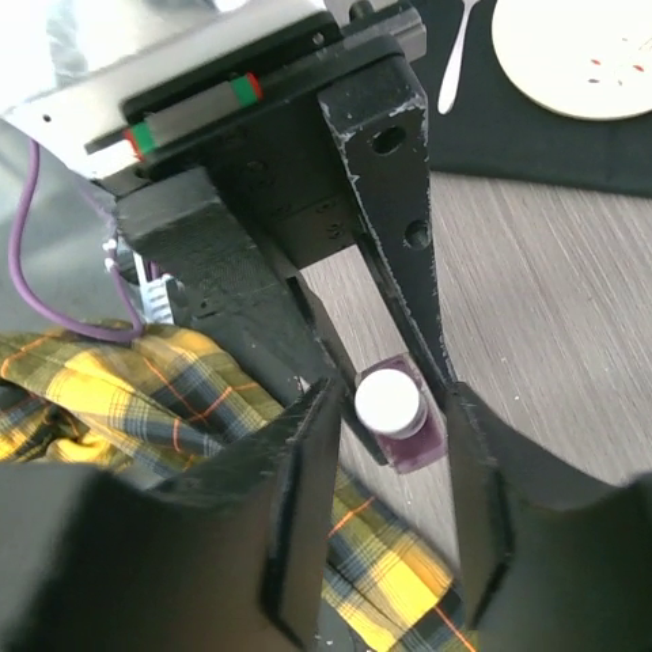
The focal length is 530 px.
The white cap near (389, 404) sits 2.2 centimetres from the gripper's fingertips.
